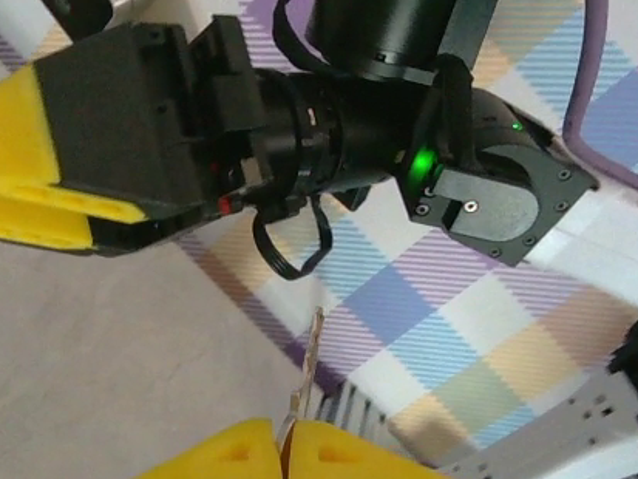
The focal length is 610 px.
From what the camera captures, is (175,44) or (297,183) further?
(297,183)

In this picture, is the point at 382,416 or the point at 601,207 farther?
the point at 382,416

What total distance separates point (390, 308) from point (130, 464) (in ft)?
1.354

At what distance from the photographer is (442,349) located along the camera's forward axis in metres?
0.819

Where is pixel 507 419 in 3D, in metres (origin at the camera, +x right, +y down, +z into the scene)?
(0.253, 0.243, 0.838)

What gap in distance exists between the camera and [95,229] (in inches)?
9.05

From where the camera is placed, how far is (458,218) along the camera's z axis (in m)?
0.272

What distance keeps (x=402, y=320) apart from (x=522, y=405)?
0.647 ft

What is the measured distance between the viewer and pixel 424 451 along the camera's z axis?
0.879 m

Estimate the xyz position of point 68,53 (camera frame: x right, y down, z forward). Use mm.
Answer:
(-72, -54, 169)

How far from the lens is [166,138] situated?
189 mm

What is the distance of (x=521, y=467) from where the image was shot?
0.464 m

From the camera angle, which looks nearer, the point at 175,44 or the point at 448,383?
the point at 175,44

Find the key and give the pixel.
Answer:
(308, 357)

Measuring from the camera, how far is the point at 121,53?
17.9cm

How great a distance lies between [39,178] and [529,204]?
0.203 m

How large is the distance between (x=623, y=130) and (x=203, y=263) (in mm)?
543

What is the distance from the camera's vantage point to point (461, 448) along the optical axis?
0.866m
